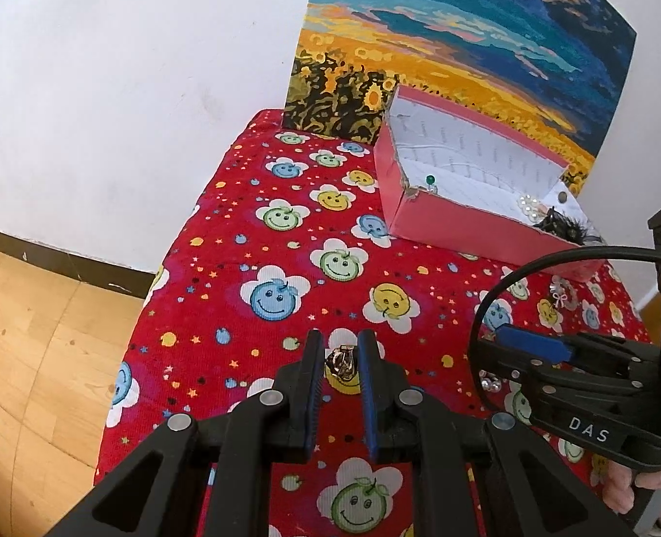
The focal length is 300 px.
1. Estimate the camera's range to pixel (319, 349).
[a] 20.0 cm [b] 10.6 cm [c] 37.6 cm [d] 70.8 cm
[b]
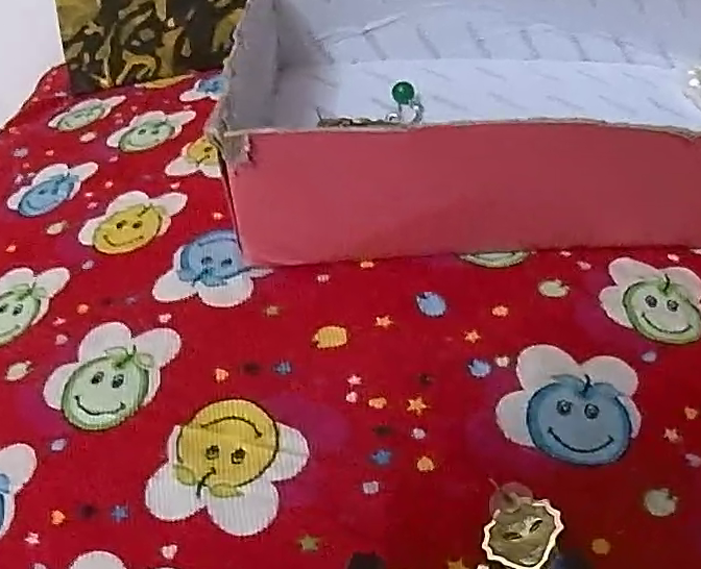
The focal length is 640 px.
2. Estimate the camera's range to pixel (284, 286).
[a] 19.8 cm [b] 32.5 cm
[a]
